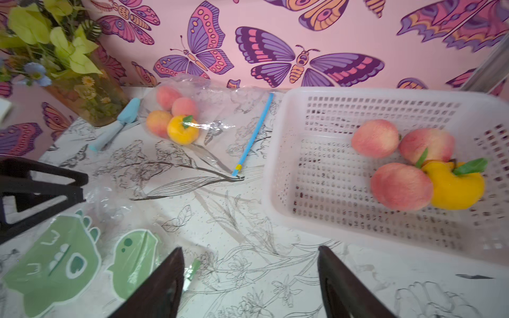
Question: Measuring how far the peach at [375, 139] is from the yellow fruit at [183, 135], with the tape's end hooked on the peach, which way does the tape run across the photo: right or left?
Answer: Left

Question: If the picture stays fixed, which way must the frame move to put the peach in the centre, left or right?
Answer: Right

